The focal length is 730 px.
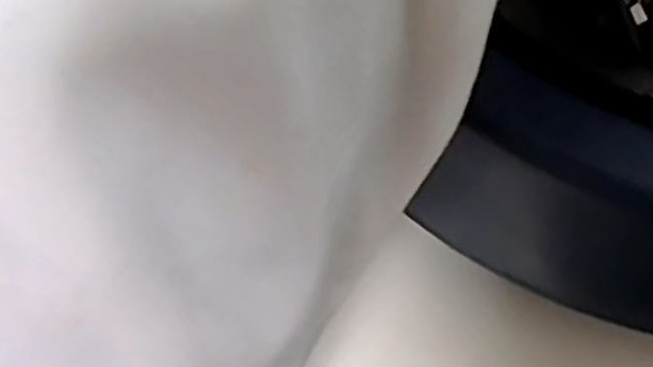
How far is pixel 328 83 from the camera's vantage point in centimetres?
8.3

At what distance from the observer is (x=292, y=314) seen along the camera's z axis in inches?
3.47

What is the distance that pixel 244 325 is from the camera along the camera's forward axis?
0.082 m

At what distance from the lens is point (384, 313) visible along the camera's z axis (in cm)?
22.0

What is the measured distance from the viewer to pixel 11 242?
0.068 metres

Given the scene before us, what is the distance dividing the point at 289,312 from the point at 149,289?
20mm

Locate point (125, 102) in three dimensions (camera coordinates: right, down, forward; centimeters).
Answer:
(-1.9, -0.7, 7.0)

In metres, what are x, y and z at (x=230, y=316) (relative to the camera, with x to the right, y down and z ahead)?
(-0.010, 0.015, 0.081)

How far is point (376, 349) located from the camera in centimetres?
21.6

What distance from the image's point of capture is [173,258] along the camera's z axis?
7.5 cm

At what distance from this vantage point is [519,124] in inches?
5.59

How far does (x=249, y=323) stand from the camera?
83 mm

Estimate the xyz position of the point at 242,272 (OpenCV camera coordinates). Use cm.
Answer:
(-0.9, 1.0, 8.1)
